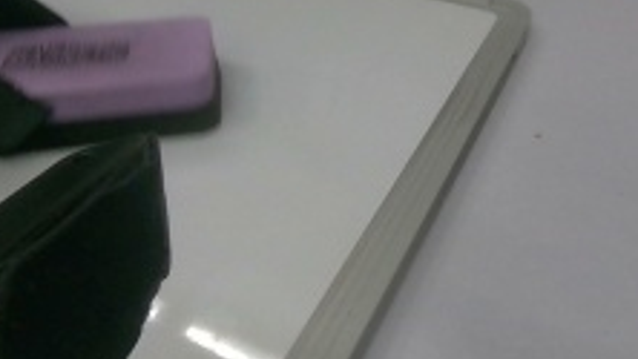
Question: camera to the eraser at <87, 76> distance pls
Give it in centimeters.
Answer: 24.4

Question: How far is the spot at pixel <228, 305> from me, looking through this camera in centimeters?
Answer: 20.4

Question: The spot at pixel <487, 185> closer than 10 centimeters to the lens?
Answer: No.

Question: What's the camera depth reading for the spot at pixel <501, 130> in centimeters?
Answer: 26.5

Question: What's the depth of the spot at pixel <306, 61> in this frame in centimeters?
Answer: 29.8

Question: What's the range from the camera to the spot at pixel <602, 225> in centimeters?
Answer: 22.2

Question: Between the spot at pixel <602, 225> and the eraser at <87, 76>, what's the distance in centimeters?
Answer: 20.0

